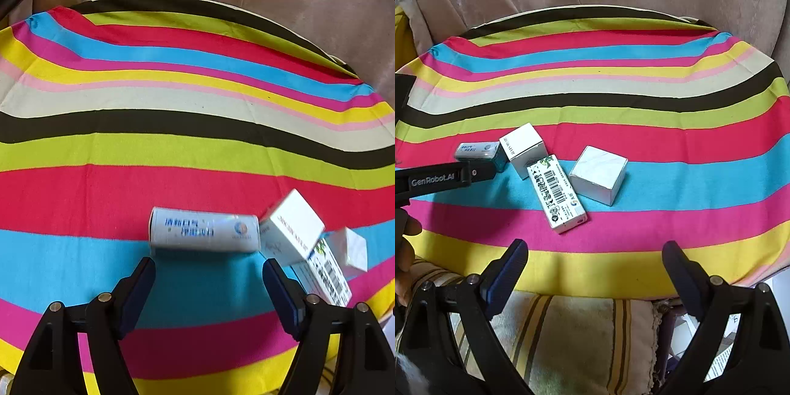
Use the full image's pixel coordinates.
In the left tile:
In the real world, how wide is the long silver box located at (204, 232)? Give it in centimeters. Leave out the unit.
2.4
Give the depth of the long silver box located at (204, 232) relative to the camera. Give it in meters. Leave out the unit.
0.110
